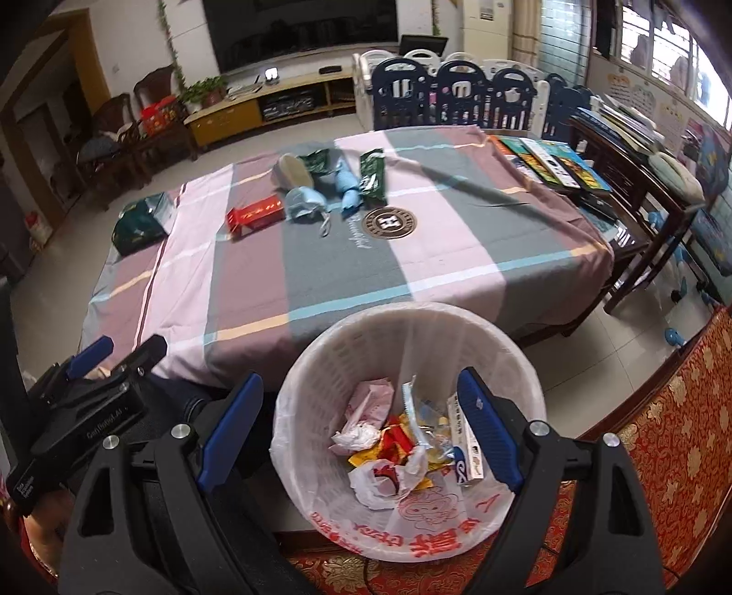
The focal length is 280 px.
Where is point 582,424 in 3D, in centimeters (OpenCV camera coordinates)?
(64.9, 37.7, 57.7)

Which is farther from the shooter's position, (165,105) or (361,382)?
(165,105)

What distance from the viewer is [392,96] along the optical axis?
129.5 cm

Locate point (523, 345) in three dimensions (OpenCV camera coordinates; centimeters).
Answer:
(47.0, 14.2, 72.2)

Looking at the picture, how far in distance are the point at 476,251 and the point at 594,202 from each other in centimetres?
35.6

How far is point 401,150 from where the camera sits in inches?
23.10

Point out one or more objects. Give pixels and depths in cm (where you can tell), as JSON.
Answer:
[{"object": "red patterned seat", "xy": [677, 435]}, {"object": "white lined trash basket", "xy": [380, 329], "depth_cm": 33.3}, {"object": "white-and-blue ointment box", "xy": [464, 441]}]

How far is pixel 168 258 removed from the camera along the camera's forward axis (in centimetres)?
44.4

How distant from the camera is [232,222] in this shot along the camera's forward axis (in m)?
0.440

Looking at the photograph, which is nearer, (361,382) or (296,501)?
(296,501)

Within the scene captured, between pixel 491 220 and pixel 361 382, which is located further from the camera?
pixel 491 220

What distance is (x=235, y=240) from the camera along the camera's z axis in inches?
17.57

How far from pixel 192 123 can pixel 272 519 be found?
8.634ft

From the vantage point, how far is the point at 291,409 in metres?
0.263

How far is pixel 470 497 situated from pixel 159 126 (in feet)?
9.319

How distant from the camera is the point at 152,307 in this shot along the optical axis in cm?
37.6

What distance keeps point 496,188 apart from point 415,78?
4.114ft

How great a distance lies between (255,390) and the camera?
11.0cm
